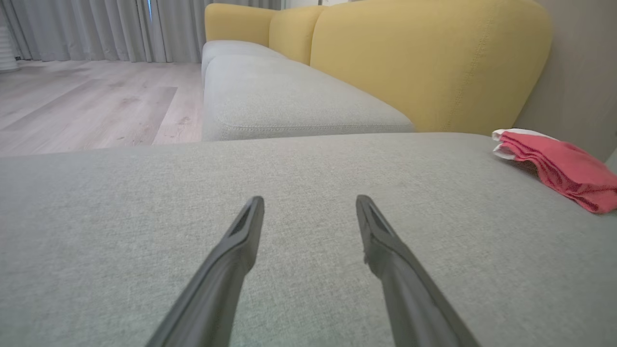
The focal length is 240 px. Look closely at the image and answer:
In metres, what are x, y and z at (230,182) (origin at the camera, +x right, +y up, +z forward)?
(-0.074, 0.001, 0.223)

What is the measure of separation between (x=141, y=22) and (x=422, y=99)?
3.462 metres

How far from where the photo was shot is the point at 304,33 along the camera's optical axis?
4.908 feet

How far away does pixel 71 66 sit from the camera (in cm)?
234.1

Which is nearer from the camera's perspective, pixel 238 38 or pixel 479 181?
pixel 479 181

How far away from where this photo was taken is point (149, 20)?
8.850 ft

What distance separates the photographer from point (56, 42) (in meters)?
2.488

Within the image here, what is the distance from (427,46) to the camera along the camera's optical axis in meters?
0.664

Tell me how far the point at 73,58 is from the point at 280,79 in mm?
3490

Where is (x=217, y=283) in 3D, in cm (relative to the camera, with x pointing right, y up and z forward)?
(-2.6, -2.8, 6.5)

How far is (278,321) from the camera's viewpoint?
0.409ft

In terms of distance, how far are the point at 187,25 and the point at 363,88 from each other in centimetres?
303.9

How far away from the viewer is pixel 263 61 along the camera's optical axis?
104.9 cm

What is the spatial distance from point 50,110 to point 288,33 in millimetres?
1633

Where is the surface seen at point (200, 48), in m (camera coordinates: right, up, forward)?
(-1.419, 1.782, 3.028)

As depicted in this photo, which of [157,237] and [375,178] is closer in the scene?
[157,237]

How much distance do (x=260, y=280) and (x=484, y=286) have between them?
152 mm

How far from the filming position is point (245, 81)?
2.362 feet

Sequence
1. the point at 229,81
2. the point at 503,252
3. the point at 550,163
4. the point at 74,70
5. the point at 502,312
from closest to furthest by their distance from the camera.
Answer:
the point at 502,312
the point at 503,252
the point at 550,163
the point at 229,81
the point at 74,70

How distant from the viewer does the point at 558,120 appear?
636 mm

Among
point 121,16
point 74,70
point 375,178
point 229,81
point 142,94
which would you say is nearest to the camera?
point 375,178

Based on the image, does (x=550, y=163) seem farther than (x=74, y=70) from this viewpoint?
No

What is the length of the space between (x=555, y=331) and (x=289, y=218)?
0.190 meters
